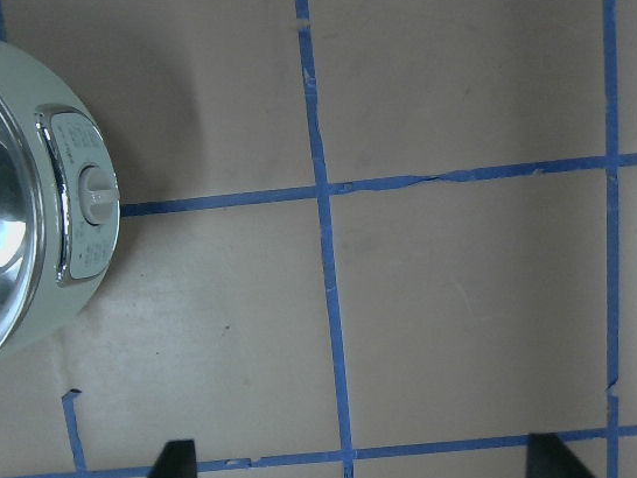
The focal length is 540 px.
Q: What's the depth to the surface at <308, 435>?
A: From the lens, the surface at <308, 435> is about 19.0 inches away.
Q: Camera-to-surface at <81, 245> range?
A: In camera coordinates, the surface at <81, 245> has a depth of 13.9 inches.
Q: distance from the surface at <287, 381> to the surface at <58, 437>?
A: Measured in 3D, the distance from the surface at <287, 381> to the surface at <58, 437> is 8.5 inches.
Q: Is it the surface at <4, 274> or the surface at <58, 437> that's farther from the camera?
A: When the surface at <4, 274> and the surface at <58, 437> are compared by camera distance, the farther is the surface at <58, 437>.
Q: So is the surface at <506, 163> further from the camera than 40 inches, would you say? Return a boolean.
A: False
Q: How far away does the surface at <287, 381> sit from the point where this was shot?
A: The surface at <287, 381> is at a depth of 18.7 inches.
